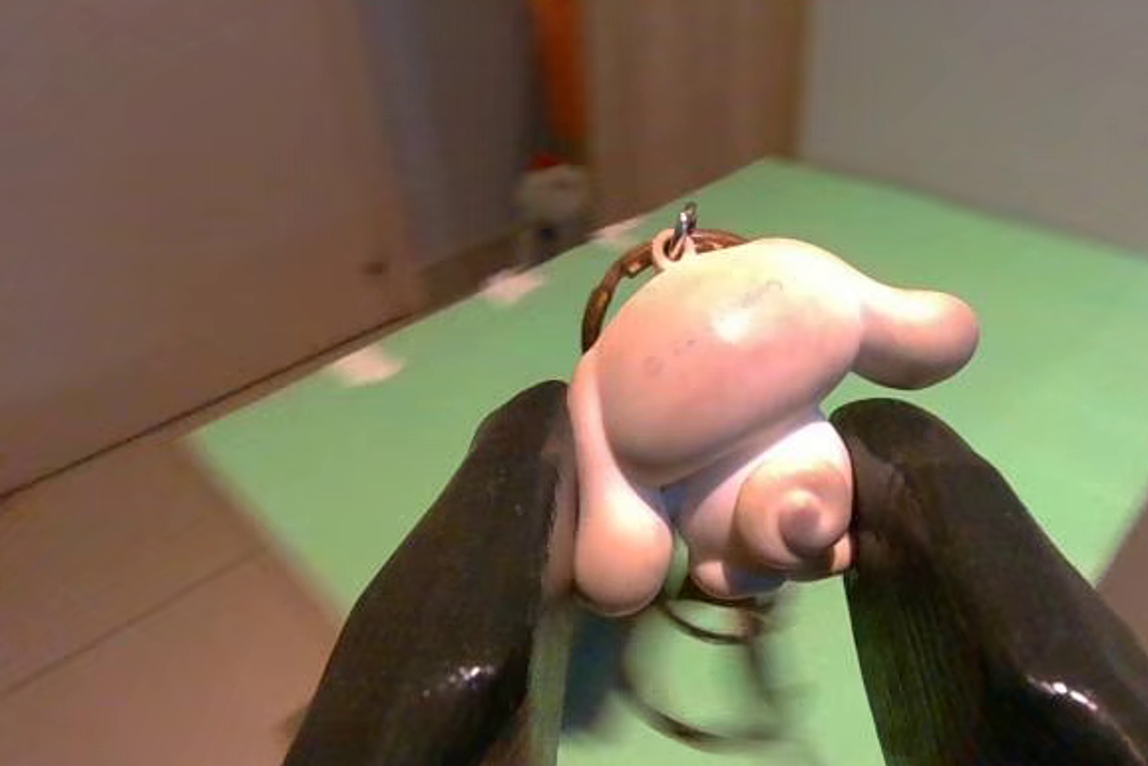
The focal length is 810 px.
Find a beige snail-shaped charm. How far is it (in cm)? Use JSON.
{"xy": [705, 440], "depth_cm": 8.3}
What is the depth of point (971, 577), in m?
0.063
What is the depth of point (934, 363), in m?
0.099
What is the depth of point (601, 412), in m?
0.084
